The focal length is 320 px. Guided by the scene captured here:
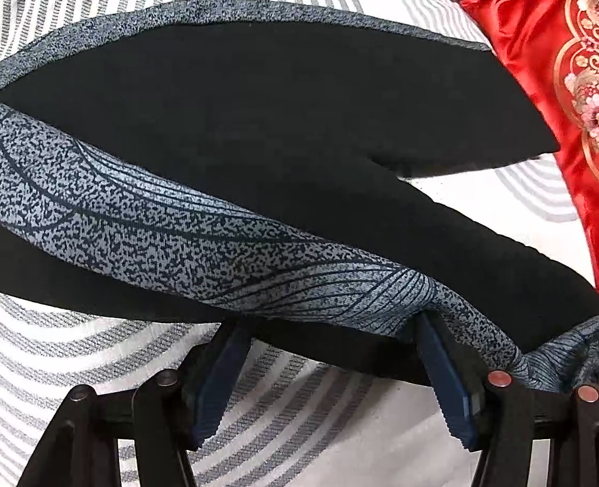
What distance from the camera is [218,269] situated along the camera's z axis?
9.8 centimetres

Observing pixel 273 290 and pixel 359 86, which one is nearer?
pixel 273 290

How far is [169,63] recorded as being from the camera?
0.148 meters

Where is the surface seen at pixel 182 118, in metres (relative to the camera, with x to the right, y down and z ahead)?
(-0.059, -0.061, 0.143)

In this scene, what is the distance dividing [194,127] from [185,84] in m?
0.030

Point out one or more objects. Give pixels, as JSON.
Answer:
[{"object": "blue-grey patterned band", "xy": [173, 230]}]

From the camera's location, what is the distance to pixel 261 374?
0.136 m

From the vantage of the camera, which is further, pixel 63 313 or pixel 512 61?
pixel 512 61

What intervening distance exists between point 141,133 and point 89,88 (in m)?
0.050

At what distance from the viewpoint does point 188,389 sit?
0.247 ft

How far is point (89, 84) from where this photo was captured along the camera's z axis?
0.434ft

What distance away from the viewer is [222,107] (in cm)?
15.1

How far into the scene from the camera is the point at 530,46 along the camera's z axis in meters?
0.233

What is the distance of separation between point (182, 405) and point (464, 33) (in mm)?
362

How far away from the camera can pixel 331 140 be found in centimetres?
16.0

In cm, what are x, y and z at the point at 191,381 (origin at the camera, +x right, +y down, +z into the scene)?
(-3.0, 3.7, 7.8)

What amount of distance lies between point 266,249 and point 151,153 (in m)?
0.080

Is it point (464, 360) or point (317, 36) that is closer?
point (464, 360)
